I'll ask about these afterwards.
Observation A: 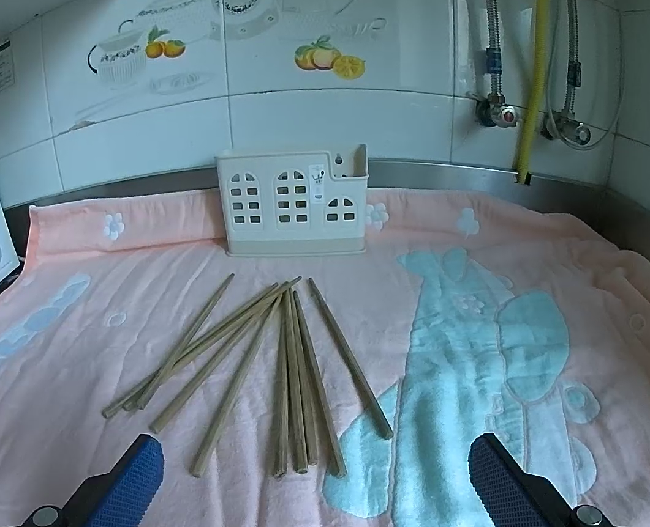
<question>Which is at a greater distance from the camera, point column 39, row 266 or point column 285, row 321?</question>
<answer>point column 39, row 266</answer>
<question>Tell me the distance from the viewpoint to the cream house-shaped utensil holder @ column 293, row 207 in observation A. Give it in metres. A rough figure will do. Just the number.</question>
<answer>0.48</answer>
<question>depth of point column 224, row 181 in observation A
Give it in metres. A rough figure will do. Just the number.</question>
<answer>0.47</answer>
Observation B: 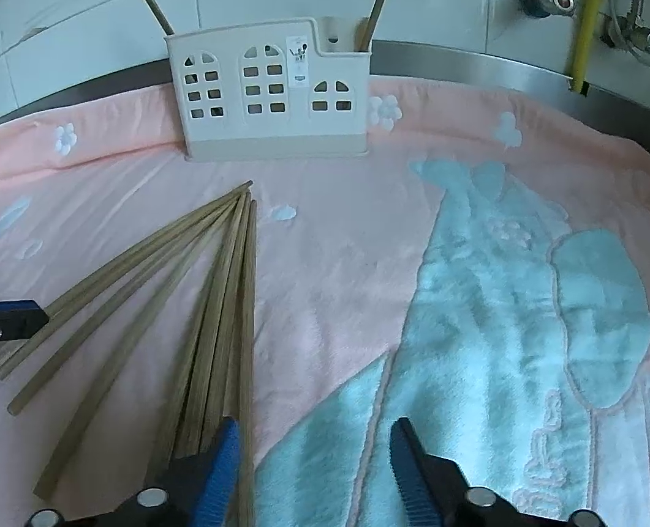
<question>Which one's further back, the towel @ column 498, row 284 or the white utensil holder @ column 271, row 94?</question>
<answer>white utensil holder</answer>
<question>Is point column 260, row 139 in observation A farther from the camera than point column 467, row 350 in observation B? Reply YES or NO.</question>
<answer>YES.</answer>
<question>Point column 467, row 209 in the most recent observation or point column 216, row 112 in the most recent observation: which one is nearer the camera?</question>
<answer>point column 467, row 209 in the most recent observation</answer>
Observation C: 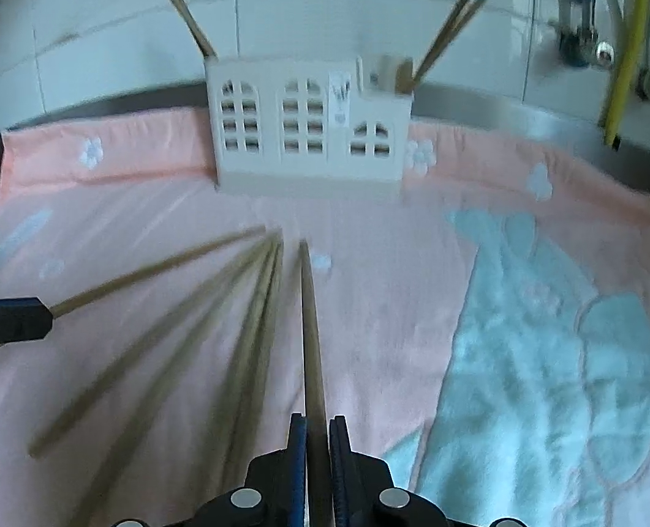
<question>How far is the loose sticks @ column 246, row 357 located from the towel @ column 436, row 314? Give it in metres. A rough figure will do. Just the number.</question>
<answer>0.12</answer>
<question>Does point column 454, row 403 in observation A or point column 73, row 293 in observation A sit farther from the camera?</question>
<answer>point column 73, row 293 in observation A</answer>
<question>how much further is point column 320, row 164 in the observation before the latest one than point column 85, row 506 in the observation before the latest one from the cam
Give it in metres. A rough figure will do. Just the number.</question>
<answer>0.25</answer>
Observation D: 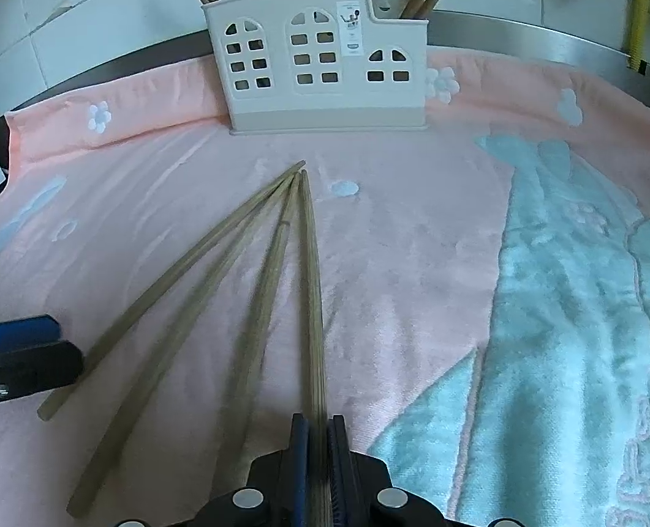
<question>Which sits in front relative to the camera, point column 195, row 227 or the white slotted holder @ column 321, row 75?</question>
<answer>point column 195, row 227</answer>
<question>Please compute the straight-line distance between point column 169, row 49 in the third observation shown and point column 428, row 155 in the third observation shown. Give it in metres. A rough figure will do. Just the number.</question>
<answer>0.34</answer>
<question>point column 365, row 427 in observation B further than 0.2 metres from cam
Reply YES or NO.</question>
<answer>NO.</answer>
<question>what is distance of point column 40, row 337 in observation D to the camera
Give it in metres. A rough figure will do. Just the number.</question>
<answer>0.14</answer>
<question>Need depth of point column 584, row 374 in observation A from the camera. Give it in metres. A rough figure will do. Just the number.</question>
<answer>0.28</answer>
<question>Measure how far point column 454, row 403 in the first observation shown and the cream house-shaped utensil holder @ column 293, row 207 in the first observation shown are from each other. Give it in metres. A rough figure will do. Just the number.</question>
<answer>0.32</answer>
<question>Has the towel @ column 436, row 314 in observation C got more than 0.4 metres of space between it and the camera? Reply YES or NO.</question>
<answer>NO.</answer>
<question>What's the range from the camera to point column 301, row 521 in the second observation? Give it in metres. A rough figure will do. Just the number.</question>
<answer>0.11</answer>
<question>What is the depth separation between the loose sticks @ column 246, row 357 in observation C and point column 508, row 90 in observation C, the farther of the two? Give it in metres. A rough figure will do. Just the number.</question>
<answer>0.18</answer>
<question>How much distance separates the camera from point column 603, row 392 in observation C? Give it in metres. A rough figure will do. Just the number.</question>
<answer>0.17</answer>
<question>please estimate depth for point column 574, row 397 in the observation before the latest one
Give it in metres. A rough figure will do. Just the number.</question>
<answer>0.17</answer>
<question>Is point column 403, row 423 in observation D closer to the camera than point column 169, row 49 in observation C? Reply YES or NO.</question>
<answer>YES.</answer>
